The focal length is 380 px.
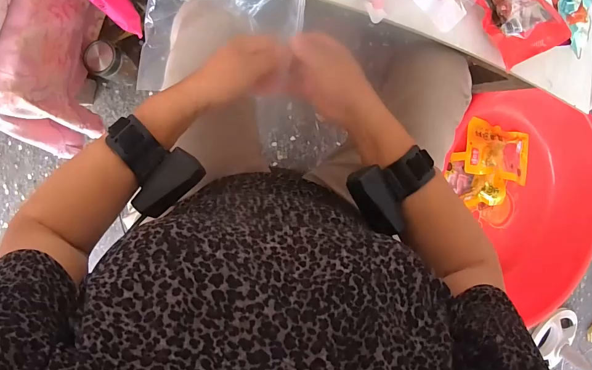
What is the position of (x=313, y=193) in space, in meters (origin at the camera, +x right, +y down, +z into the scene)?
(0.019, 0.009, 0.415)

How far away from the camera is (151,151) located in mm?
315

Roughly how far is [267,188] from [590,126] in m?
0.953

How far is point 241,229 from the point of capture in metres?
0.254

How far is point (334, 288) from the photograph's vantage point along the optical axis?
0.222 meters

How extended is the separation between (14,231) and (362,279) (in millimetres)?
280

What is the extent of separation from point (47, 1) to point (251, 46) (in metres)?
0.363

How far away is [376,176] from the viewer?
0.348m

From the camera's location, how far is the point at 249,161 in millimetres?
450

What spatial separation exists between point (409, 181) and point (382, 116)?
69 mm

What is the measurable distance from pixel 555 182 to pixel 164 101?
1102 mm

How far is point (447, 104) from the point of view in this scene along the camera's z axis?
444 mm

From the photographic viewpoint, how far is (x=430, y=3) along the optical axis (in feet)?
1.253

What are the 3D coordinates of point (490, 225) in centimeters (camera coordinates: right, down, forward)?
(56.2, 12.1, 97.6)

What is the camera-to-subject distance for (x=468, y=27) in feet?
1.291

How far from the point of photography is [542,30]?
0.377m

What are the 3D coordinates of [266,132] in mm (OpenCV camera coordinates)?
(-67, -121, 860)
